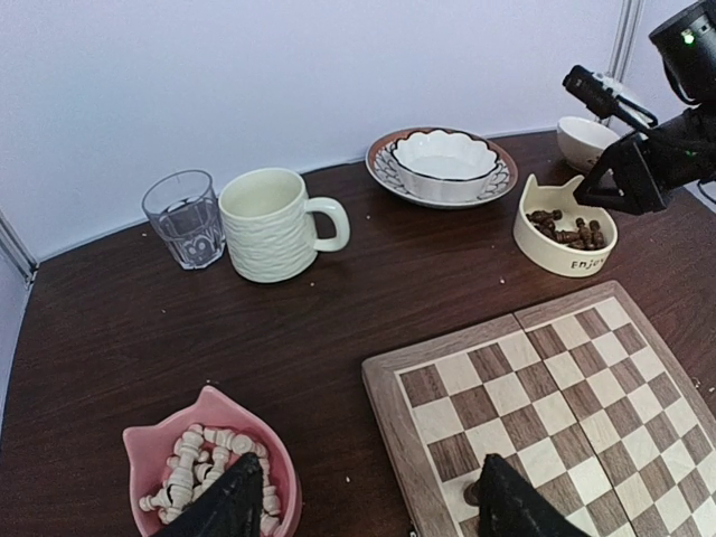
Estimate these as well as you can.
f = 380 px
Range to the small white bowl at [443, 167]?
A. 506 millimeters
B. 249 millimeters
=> A
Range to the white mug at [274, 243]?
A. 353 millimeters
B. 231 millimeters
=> A
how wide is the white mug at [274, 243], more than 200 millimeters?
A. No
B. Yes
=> A
